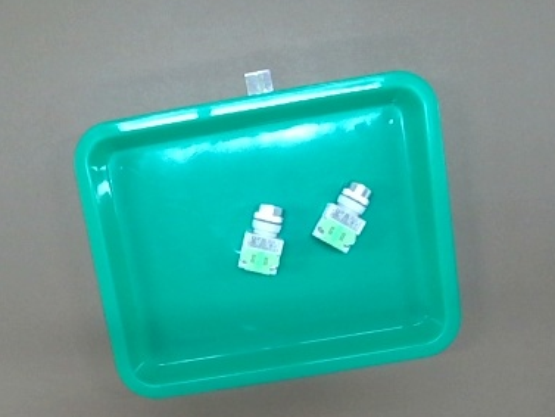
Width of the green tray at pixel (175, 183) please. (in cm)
~33.0 centimeters
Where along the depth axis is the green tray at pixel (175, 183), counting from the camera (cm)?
~54.7 centimeters
